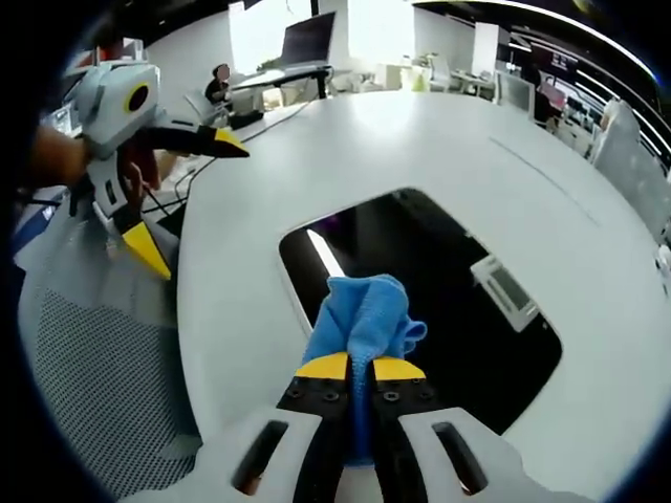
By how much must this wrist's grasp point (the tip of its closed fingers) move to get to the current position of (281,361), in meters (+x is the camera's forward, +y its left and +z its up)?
(0.005, 0.058, -0.015)

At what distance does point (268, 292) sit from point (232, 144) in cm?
16.6

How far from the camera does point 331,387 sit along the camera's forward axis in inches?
2.97

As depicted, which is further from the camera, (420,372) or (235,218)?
(235,218)

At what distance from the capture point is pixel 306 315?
149 millimetres

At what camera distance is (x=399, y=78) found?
340.3 centimetres

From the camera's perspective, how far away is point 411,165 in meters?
0.274

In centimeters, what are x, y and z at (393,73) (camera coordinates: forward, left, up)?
(331.1, -87.4, 373.0)

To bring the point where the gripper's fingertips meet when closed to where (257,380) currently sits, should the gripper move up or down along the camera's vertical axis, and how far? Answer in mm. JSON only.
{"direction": "down", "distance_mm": 28}

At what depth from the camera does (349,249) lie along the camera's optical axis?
182 mm

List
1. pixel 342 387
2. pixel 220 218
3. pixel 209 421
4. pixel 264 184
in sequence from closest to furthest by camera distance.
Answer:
pixel 342 387
pixel 209 421
pixel 220 218
pixel 264 184

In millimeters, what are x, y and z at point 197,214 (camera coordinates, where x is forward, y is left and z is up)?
(238, 201, 56)

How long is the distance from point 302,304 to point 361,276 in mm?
48

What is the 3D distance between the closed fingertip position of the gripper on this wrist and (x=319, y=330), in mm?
32

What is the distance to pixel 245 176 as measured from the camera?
0.281 meters

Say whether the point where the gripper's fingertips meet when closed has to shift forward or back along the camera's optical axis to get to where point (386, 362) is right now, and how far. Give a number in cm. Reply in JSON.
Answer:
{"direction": "back", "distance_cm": 3.2}

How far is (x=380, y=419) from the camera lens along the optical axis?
5.8 centimetres

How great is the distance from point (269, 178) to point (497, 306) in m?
0.293

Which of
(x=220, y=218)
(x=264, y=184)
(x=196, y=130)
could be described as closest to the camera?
(x=196, y=130)

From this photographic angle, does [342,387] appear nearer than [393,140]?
Yes

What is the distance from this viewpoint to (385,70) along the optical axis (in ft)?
10.648

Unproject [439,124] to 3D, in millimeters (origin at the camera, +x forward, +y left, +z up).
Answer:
(397, -196, 293)

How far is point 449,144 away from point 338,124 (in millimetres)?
220

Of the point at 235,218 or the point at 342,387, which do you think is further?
the point at 235,218

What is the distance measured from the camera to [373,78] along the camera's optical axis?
12.025 ft

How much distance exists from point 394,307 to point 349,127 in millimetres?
378

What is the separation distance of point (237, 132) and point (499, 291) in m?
0.598
